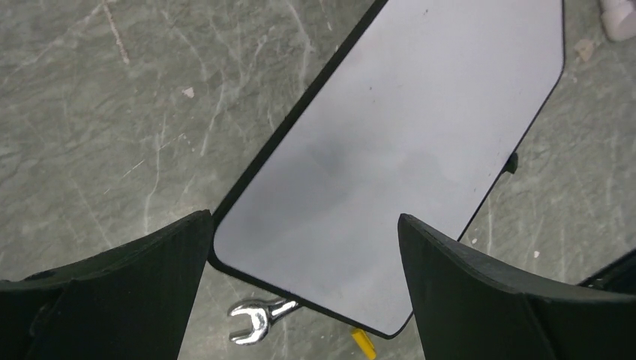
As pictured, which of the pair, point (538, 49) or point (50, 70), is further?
point (538, 49)

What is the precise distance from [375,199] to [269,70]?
0.206 metres

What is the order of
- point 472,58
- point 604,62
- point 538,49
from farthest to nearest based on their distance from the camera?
point 604,62, point 538,49, point 472,58

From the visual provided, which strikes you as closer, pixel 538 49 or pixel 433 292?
pixel 433 292

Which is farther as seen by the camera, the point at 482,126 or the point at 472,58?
the point at 482,126

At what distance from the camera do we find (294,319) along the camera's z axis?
372 mm

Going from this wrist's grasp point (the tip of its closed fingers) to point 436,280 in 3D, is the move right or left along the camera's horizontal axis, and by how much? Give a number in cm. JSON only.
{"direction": "right", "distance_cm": 4.3}

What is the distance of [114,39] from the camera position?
0.330 meters

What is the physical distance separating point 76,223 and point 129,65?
0.555 feet

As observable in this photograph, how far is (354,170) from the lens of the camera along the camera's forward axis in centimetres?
23.0

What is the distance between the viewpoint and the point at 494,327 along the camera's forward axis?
0.218 feet

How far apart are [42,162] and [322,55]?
12.35 inches

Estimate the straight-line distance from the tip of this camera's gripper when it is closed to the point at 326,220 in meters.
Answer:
0.083

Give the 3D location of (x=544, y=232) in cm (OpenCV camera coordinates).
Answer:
(32.5, 7.2, 45.9)

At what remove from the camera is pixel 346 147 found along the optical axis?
218 mm

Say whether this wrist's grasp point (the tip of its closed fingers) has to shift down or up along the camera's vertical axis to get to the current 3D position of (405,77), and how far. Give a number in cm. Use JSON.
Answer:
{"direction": "up", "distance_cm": 9.2}

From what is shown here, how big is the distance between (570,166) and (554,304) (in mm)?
542

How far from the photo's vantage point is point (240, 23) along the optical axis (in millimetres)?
361

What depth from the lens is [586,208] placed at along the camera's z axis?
0.478m

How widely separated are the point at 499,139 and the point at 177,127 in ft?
1.183

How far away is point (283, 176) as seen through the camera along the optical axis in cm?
19.6

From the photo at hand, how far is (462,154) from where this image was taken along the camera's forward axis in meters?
0.323

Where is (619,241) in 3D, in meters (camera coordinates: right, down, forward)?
(0.465, 0.091, 0.493)

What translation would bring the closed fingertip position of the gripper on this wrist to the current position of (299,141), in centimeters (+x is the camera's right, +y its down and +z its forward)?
(-0.4, -4.2, 4.4)

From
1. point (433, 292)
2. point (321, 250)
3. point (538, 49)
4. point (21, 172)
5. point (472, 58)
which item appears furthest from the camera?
point (538, 49)

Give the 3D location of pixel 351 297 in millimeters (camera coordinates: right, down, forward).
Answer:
(30, 102, 286)

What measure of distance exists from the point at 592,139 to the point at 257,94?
499mm
